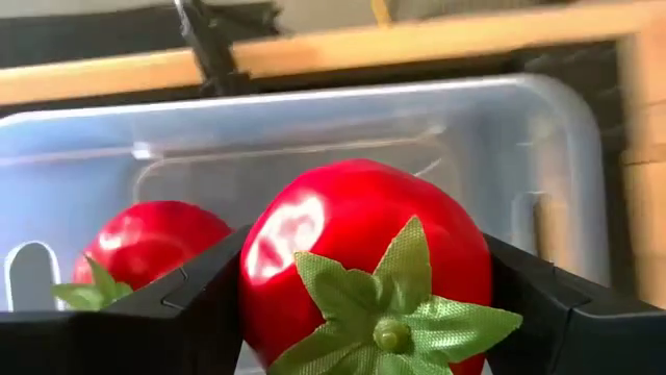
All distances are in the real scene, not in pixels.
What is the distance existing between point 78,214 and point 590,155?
0.922ft

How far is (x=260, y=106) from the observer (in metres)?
0.165

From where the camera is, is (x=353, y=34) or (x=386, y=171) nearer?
(x=386, y=171)

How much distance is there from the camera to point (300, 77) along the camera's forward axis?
18.4 cm

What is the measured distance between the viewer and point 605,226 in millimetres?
190

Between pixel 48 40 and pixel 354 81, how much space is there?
164 mm

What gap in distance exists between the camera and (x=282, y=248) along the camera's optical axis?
7.2 centimetres

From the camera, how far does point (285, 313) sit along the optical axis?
69mm

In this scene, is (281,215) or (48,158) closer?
(281,215)

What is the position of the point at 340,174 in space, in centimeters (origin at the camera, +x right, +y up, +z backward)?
(0.2, 0.3, -7.8)

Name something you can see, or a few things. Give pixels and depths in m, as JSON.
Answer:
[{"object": "red strawberry", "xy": [365, 265], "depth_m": 0.066}]

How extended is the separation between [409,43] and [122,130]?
0.160m

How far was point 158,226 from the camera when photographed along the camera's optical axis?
132mm

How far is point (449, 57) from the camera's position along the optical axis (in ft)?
0.620

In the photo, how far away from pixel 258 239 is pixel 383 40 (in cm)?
15.1

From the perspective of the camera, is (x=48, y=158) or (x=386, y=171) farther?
(x=48, y=158)

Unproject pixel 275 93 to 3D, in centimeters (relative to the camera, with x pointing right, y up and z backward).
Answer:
(-3.1, 5.1, -18.4)

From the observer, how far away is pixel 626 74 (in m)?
0.194
